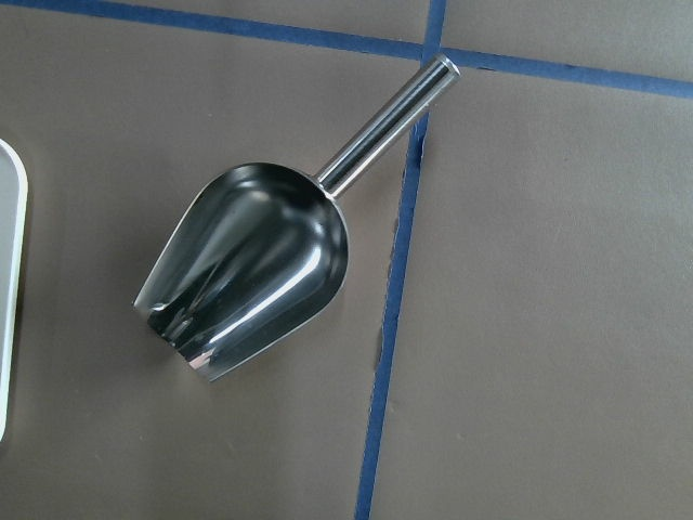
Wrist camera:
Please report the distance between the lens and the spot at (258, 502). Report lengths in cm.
about 33.9 centimeters
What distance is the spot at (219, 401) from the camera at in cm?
about 33.4 centimeters
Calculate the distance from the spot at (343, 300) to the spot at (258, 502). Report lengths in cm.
about 15.0 centimeters
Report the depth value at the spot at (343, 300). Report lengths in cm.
about 32.8 centimeters
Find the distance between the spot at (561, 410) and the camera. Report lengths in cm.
about 33.3 centimeters
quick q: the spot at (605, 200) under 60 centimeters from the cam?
yes
